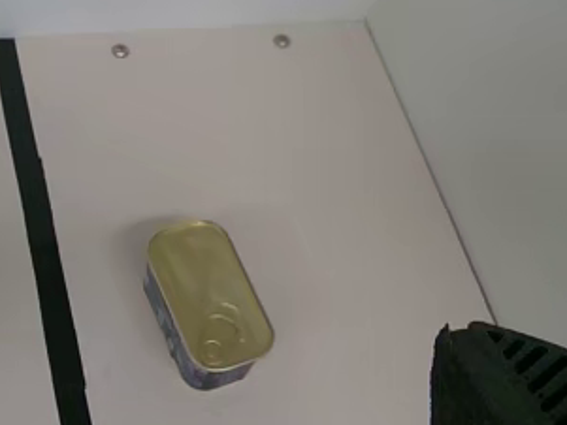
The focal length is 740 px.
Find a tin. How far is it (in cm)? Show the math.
Pixel: (211, 299)
Edges: (168, 226), (239, 378)
Size in pixels = √((239 - 168)² + (378 - 226)²) = 168 px
True size ≈ 10.6 cm
Depth = focal length · true size / size in pixels = 740 · 10.6 / 168 = 46.7 cm
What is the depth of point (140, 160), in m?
0.548
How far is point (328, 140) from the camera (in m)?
0.593
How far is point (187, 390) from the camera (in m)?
0.478
